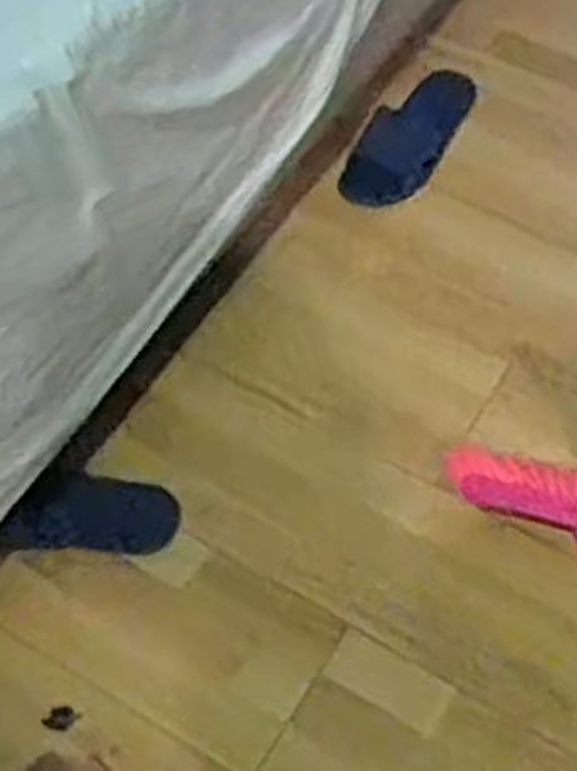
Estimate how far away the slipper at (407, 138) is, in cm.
165.7
